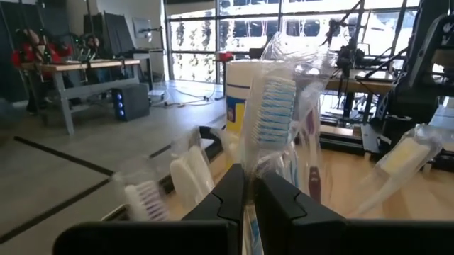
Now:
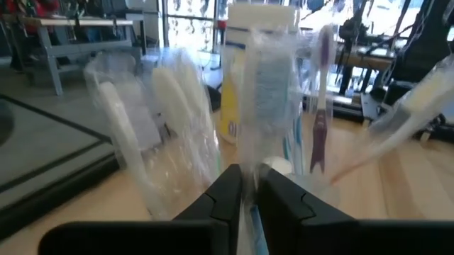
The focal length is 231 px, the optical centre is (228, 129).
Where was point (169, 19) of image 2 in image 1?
[174, 54]
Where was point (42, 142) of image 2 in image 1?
[54, 181]
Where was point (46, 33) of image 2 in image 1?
[60, 77]
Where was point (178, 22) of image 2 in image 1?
[182, 56]
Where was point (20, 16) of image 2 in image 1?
[38, 64]
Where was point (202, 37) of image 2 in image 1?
[205, 68]
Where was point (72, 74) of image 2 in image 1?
[83, 113]
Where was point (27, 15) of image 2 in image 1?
[44, 63]
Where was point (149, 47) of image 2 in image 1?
[155, 82]
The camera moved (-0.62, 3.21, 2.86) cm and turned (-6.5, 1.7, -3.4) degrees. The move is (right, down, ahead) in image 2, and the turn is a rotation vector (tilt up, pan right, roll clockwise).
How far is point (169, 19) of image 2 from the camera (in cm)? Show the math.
In image 1: (174, 54)
Lens distortion: small
With the camera's turn undone = (174, 54) rotated by (6.5, -1.7, 3.4) degrees = (170, 20)
Disparity in x = 170 - 169 = 1 px, too small to triangulate
Depth by eye ≈ 481.9 cm
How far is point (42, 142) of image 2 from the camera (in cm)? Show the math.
In image 1: (54, 181)
Lens distortion: small
With the camera's turn undone = (54, 181) rotated by (6.5, -1.7, 3.4) degrees = (44, 144)
Disparity in x = 44 - 42 = 2 px, too small to triangulate
Depth by eye ≈ 193.4 cm
